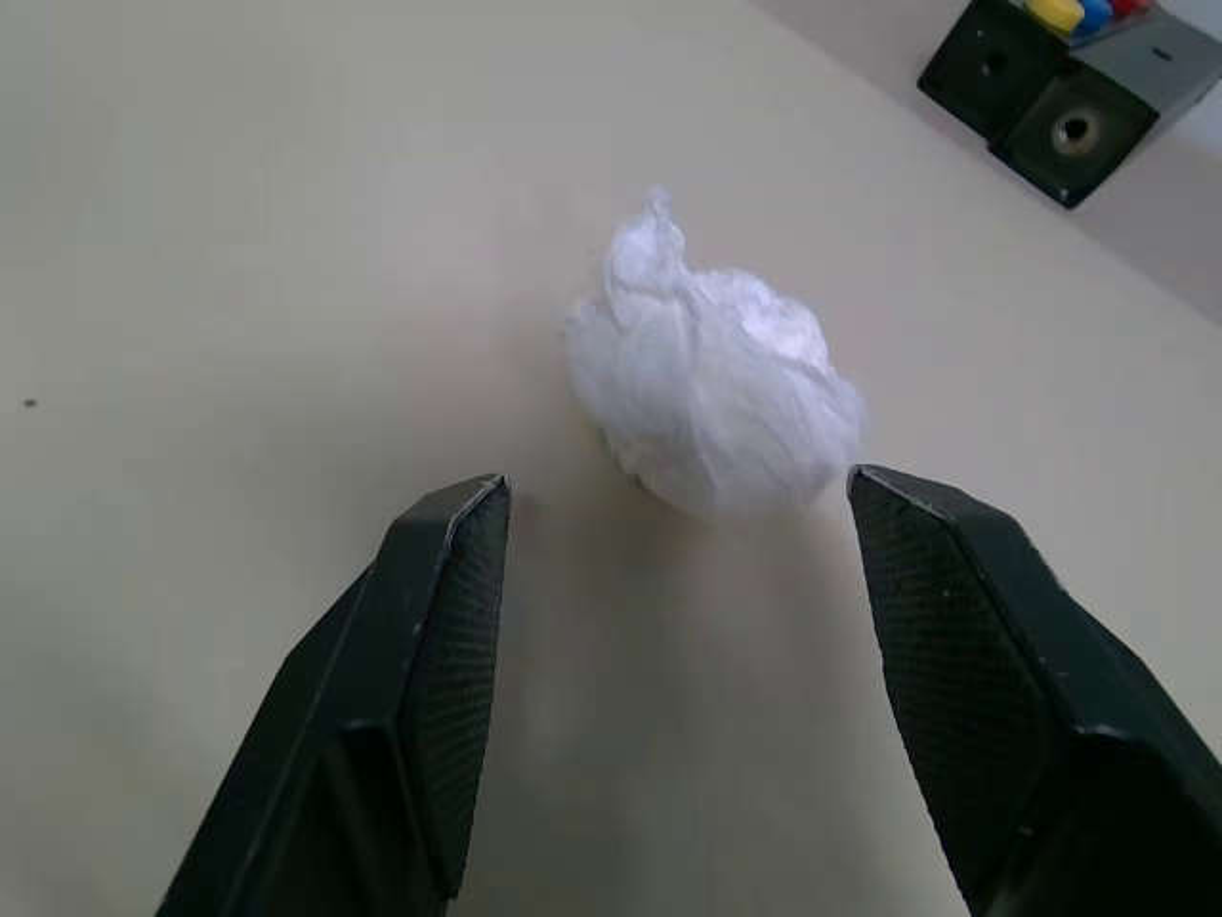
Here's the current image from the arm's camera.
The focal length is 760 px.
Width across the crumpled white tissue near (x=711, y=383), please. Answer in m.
0.043 m
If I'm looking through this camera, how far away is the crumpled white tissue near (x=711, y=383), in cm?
10.2 cm
